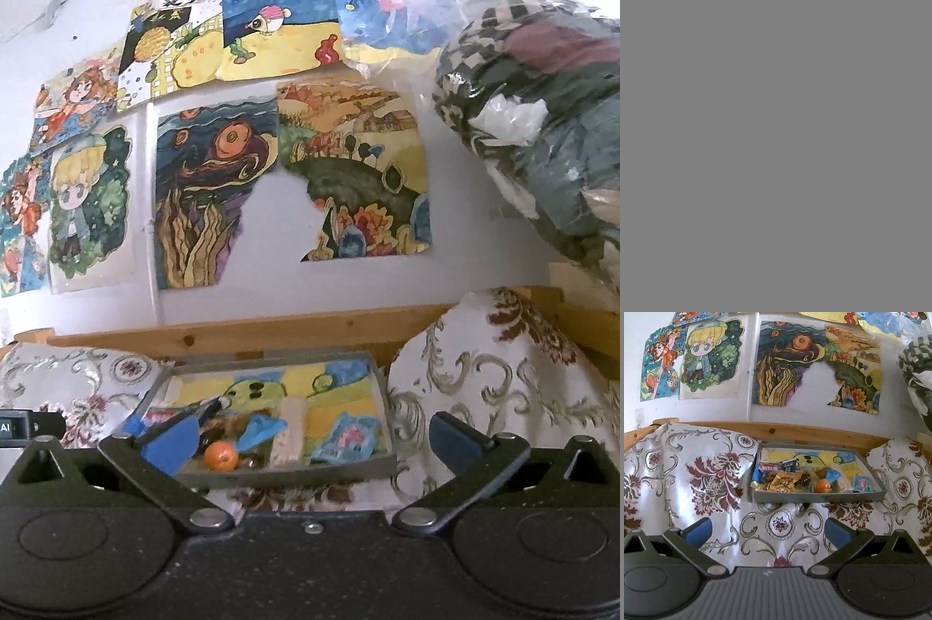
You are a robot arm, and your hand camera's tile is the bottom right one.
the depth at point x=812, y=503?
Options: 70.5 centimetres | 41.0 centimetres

41.0 centimetres

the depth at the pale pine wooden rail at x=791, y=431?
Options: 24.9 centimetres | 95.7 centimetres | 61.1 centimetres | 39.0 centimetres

61.1 centimetres

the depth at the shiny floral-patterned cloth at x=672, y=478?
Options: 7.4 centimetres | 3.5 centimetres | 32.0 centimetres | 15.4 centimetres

32.0 centimetres

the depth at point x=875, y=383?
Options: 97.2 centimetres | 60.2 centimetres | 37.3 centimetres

60.2 centimetres

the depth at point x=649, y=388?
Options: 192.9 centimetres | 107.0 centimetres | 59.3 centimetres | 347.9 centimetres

59.3 centimetres

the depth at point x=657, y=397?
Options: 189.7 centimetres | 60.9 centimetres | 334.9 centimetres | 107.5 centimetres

60.9 centimetres

